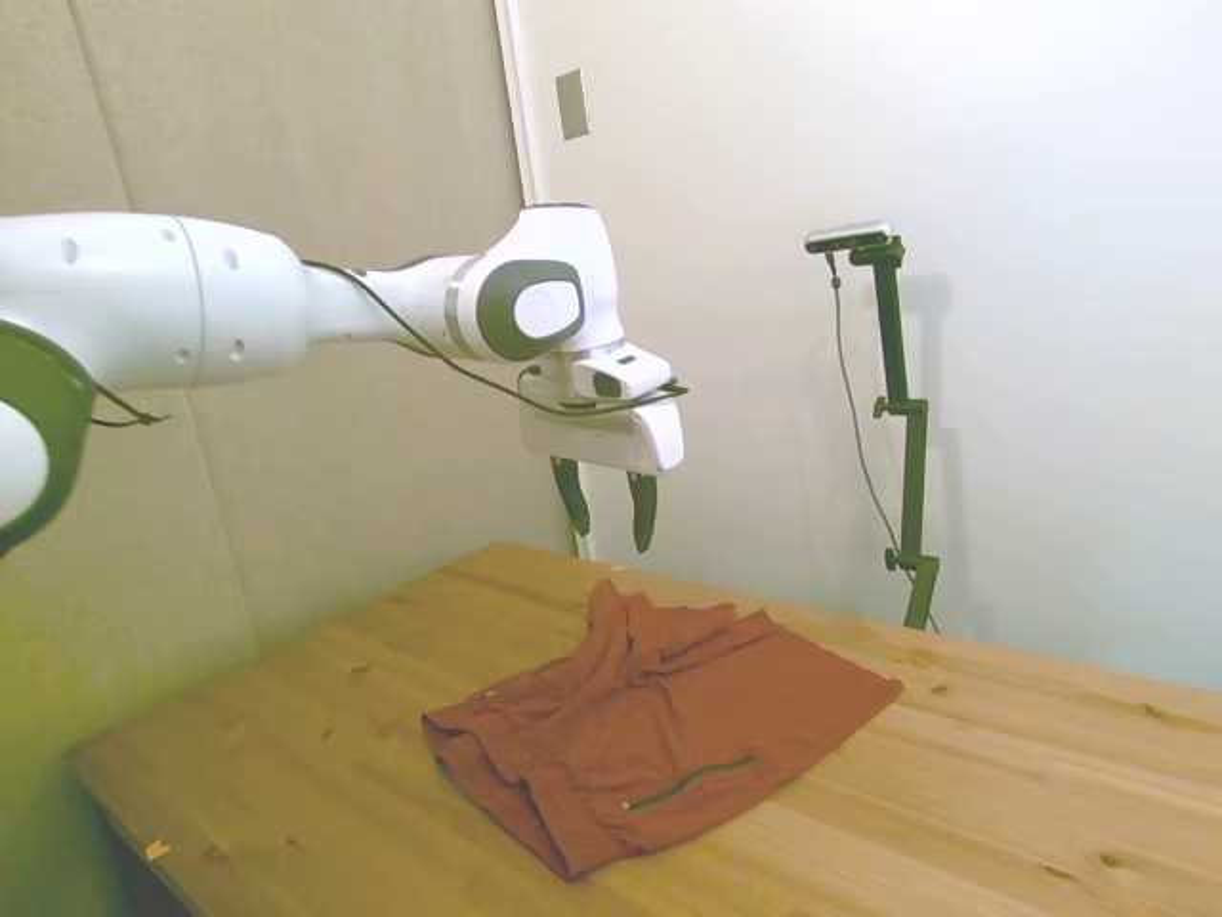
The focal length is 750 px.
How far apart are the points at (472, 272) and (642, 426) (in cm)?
20.4
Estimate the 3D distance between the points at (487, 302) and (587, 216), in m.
0.13
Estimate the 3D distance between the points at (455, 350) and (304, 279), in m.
0.18
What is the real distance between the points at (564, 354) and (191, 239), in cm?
32.7
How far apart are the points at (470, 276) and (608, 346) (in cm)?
14.8
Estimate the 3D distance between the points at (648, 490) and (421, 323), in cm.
27.0
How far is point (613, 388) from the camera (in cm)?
68.4
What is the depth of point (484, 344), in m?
0.62
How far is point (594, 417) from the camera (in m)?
0.74
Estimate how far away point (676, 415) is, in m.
0.71
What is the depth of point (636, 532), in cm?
77.1
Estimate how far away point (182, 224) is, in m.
0.46
